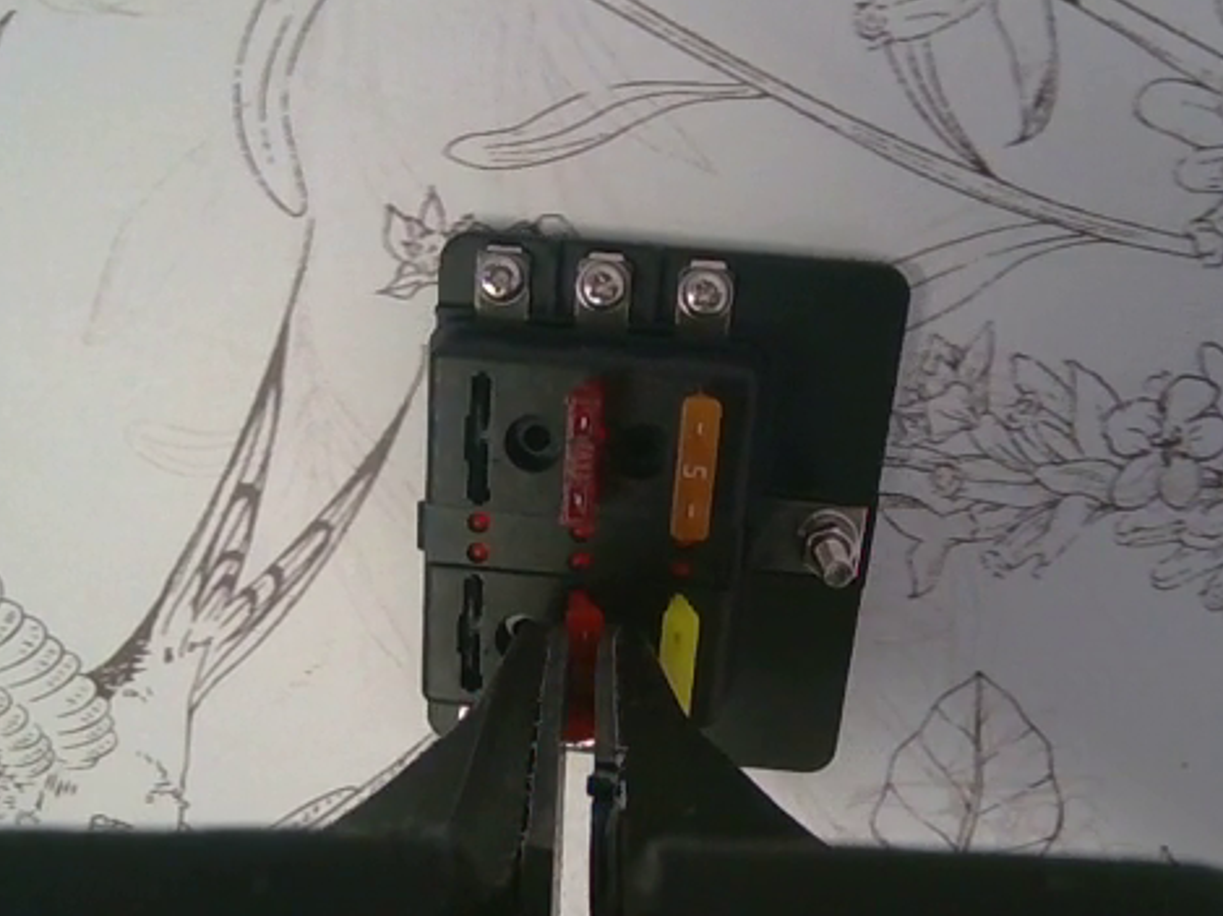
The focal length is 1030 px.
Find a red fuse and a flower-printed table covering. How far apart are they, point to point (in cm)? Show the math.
Red fuse: at (588, 403), depth ≈ 14.1 cm
Flower-printed table covering: at (118, 170), depth ≈ 15.8 cm
Offset in the image plane ≈ 8.2 cm
Depth offset = 15.8 − 14.1 = 1.7 cm
Straight-line distance = √(offset in the image plane² + depth offset²) = √(8.2² + 1.7²) = 8.4 cm
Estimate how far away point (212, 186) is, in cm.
15.8
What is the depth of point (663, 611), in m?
0.15
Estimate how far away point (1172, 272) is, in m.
0.15
